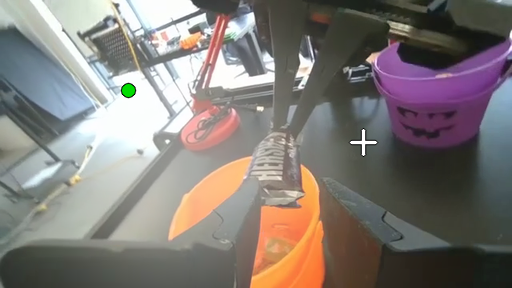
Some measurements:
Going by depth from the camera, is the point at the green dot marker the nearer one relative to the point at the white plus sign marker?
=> no
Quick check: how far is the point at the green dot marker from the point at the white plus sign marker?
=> 4686 mm
